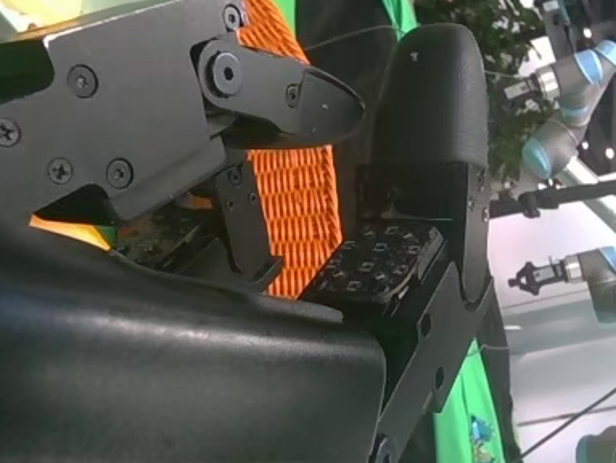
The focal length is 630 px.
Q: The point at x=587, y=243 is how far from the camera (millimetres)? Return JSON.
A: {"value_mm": 1975}
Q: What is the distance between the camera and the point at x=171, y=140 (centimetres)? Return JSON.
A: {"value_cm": 9.5}
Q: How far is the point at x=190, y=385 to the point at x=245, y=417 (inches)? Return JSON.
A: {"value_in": 0.3}
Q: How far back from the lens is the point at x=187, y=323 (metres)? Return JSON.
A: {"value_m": 0.068}
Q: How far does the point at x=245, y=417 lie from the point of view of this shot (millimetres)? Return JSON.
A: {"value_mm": 72}
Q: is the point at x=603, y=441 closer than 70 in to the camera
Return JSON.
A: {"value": true}
